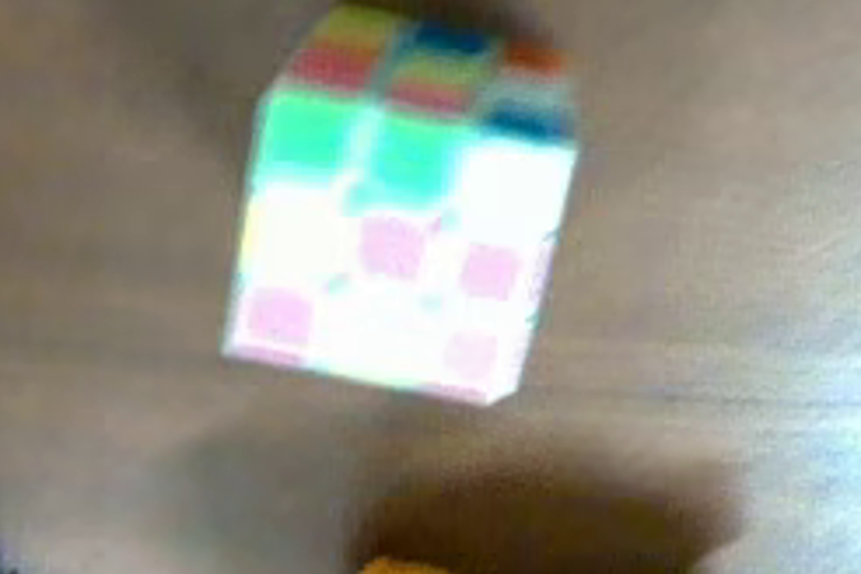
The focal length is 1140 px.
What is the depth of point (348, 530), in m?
0.307
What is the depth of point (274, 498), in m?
0.304
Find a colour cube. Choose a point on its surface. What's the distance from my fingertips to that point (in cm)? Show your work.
Where the fingertips would meet: at (548, 525), depth ≈ 9.5 cm
Colour cube: at (418, 117), depth ≈ 20.9 cm
Ahead = object depth - fingertip depth = 20.9 - 9.5 = 11.4 cm
Right of the fingertips ≈ -2.5 cm
Down from the fingertips ≈ -3.5 cm
Total distance = √(ahead² + right² + down²) = √(11.4² + (-2.5)² + (-3.5)²) = 12.2 cm
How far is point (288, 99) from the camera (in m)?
0.206
